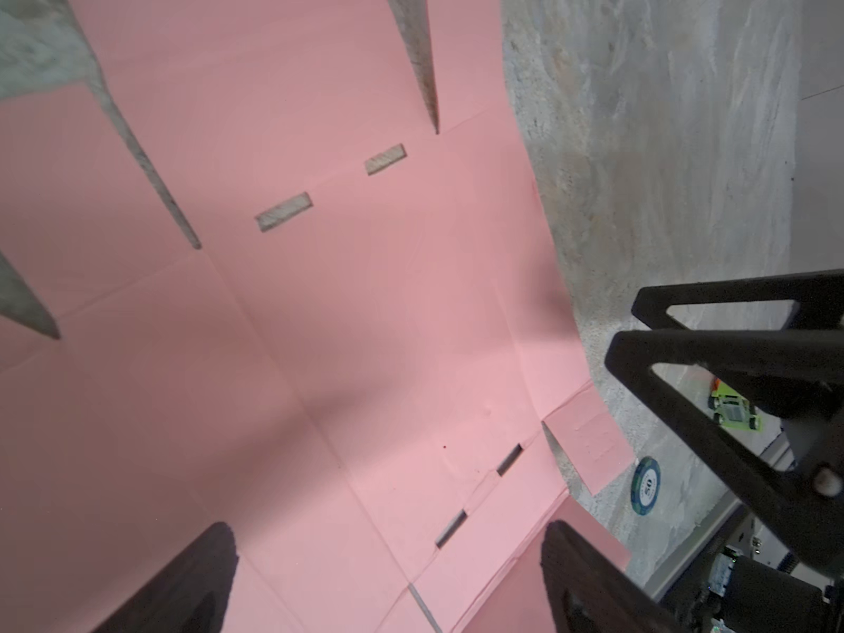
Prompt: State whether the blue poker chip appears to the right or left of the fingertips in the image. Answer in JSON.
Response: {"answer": "right"}

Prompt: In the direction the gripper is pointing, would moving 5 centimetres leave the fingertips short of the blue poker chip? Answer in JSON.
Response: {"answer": true}

